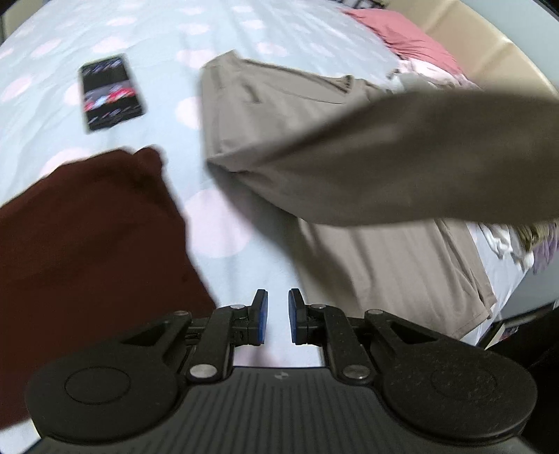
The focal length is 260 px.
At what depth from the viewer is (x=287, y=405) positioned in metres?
0.046

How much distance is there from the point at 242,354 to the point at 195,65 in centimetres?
40.4

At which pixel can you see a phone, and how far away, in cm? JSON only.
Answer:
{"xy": [111, 93], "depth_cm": 24.4}

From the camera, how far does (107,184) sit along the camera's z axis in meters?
0.185

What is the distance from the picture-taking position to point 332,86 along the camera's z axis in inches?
17.24

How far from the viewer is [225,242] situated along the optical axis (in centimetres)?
23.6

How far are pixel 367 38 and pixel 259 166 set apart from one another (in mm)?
1071

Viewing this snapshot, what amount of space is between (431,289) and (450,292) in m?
0.051

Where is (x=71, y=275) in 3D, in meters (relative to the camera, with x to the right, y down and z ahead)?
(-0.158, 0.032, 0.148)

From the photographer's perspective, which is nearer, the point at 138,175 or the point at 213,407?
the point at 213,407

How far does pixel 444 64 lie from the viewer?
2.718 feet

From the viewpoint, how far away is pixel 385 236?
30.8cm

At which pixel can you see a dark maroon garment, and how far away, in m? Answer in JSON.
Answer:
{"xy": [87, 238], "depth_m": 0.164}

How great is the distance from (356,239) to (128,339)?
0.840 ft

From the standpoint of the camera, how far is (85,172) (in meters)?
0.178

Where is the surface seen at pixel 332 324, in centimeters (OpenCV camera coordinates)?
(1.9, 3.4, 9.2)

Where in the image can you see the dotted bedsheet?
(104, 31)

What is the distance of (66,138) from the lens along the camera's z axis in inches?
8.18

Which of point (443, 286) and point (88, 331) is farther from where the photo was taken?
point (443, 286)

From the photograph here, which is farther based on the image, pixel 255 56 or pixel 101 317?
pixel 255 56
